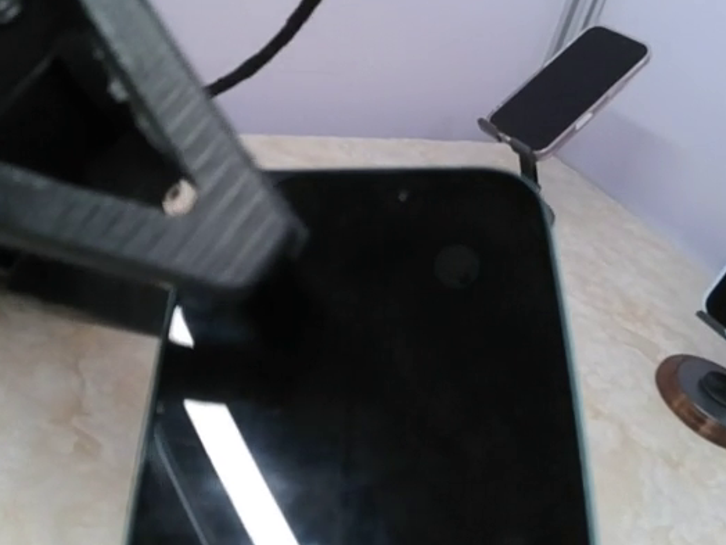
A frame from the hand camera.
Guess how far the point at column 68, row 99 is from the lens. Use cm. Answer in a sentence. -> In camera coordinates, the point at column 68, row 99 has a depth of 13.3 centimetres.
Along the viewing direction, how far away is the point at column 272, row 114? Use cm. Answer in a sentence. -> In this image, the depth of the point at column 272, row 114 is roughly 68.2 centimetres.
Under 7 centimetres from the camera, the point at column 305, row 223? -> no
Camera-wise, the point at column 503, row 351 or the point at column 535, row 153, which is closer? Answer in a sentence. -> Of the two, the point at column 503, row 351 and the point at column 535, row 153, the one nearest the camera is the point at column 503, row 351.
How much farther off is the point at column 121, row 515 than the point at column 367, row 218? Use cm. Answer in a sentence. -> Behind the point at column 367, row 218, at a greater camera distance, sits the point at column 121, row 515, by 13.9 centimetres.
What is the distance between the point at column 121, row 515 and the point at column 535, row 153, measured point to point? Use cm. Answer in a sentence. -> Going straight from the point at column 121, row 515 to the point at column 535, row 153 covers 43.0 centimetres.
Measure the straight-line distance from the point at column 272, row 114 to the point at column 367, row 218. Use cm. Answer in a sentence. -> The straight-line distance between the point at column 272, row 114 and the point at column 367, row 218 is 57.5 centimetres.
